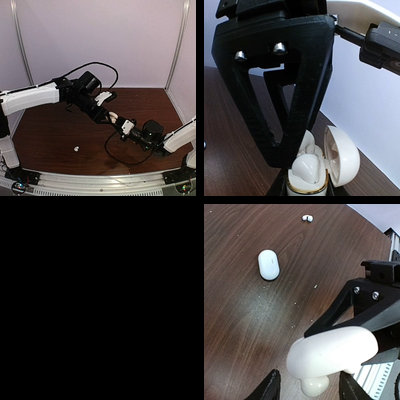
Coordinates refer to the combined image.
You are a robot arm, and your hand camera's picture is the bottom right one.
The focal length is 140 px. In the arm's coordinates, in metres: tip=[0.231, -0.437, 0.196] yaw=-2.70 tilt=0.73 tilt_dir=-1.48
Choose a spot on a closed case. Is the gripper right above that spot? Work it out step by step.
Closed case: pixel (269, 264)
Spot straight below the gripper: (309, 376)
Gap right in the image ≈ -0.038 m
Gap up in the image ≈ 0.168 m
Image right, in the arm's axes = (cos(yaw), sin(yaw)) = (cos(-2.70), sin(-2.70)) = (-0.904, -0.427)
Image up, in the arm's axes = (-sin(yaw), cos(yaw)) = (0.427, -0.904)
Move = gap right × image right + gap up × image up = -0.038 × (-0.904, -0.427) + 0.168 × (0.427, -0.904) = (0.106, -0.136) m
New position = tip + move = (0.231, -0.437) + (0.106, -0.136) = (0.337, -0.573) m
Distance to move = √(0.106² + (-0.136)²) = 0.172 m
Lined up (within 0.02 m)? 0.172 ≥ 0.02, so no
